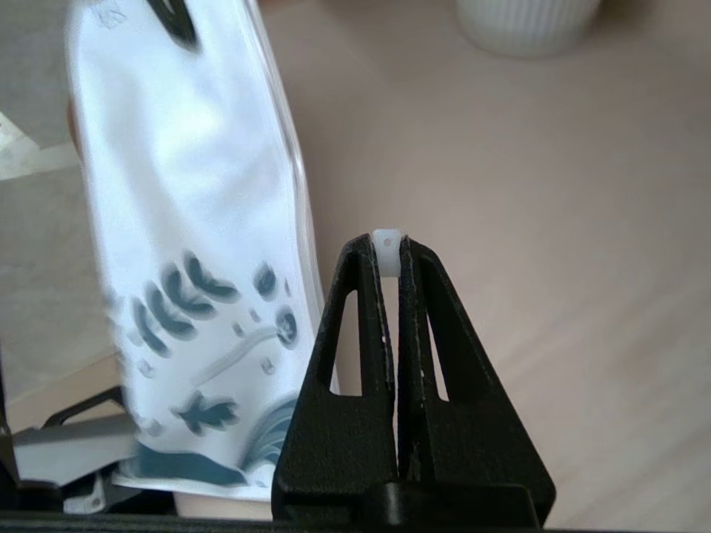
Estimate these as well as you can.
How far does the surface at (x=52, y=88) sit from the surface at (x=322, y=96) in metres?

2.02 m

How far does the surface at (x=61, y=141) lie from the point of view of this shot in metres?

1.66 m

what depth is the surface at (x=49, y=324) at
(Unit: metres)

1.26 m

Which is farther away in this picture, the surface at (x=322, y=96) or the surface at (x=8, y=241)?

The surface at (x=8, y=241)

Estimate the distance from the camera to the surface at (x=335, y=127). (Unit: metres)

0.30 m

